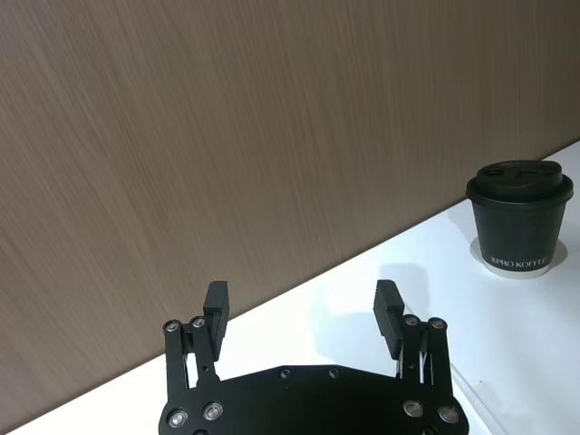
Looking at this picture, how long is the black cup at (518, 197)? Give it in cm.
I'd guess 12.0 centimeters.

Give the depth of the black cup at (518, 197) relative to the camera. Give it in cm.
That's 32.6 centimeters.

